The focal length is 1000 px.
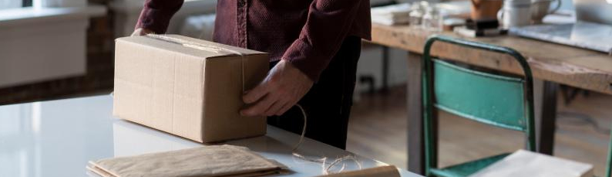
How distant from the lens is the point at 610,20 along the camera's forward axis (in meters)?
3.03

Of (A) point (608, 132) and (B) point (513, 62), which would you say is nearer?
(B) point (513, 62)

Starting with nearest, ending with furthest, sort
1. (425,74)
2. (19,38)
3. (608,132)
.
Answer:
(425,74) < (19,38) < (608,132)

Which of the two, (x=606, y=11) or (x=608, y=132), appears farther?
(x=608, y=132)

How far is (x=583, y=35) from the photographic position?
2819 mm

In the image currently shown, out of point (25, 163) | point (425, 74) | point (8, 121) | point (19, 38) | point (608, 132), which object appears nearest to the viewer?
point (25, 163)

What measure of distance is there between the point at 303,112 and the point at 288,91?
52 mm

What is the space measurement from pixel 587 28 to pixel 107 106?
1.59 m

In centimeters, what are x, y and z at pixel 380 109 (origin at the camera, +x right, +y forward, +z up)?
(37, 498, -10)

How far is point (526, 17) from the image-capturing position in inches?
119

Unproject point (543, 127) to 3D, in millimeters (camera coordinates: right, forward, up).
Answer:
(684, 2883, -113)

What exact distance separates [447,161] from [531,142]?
5.51 feet

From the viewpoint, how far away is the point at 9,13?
378cm

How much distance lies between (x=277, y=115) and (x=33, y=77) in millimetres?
2346

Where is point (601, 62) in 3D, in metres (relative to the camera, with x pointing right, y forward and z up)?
(0.74, 2.50, 0.07)

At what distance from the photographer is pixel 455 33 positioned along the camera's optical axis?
299 centimetres

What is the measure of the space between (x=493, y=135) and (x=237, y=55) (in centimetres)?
311

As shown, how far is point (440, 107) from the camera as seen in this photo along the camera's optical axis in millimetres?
2609

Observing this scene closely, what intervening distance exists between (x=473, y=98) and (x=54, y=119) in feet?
3.55

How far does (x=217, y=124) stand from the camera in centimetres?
164

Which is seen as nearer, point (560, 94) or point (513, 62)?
point (513, 62)

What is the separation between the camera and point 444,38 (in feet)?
8.09

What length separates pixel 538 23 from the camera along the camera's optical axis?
10.1 feet
